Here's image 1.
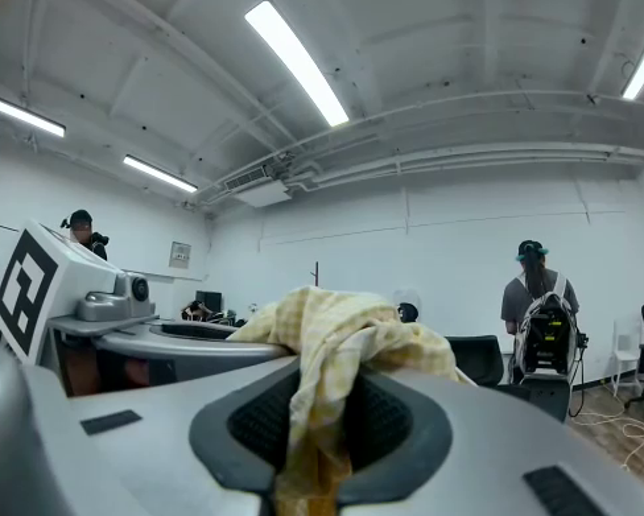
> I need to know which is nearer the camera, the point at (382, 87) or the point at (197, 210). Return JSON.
{"estimate": "point at (382, 87)"}
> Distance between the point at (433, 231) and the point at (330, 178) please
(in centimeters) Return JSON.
{"estimate_cm": 148}
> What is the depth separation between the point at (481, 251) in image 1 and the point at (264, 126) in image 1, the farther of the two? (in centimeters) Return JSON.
{"estimate_cm": 47}
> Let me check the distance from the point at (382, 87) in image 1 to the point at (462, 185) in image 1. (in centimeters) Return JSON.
{"estimate_cm": 161}
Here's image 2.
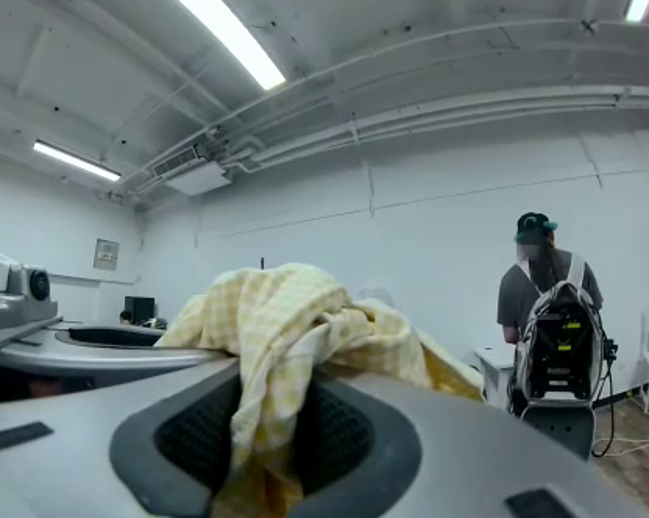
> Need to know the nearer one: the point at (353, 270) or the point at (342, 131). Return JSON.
{"estimate": "point at (342, 131)"}
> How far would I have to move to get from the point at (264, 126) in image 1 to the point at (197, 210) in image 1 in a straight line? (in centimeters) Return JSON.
{"estimate_cm": 278}
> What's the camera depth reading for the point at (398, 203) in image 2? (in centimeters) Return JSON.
{"estimate_cm": 233}
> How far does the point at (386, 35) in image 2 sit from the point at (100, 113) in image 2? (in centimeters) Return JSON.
{"estimate_cm": 345}
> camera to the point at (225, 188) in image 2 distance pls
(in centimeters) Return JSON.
{"estimate_cm": 316}
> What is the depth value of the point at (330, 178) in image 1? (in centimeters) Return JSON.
{"estimate_cm": 251}
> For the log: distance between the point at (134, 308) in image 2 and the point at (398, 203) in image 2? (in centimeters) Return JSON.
{"estimate_cm": 389}
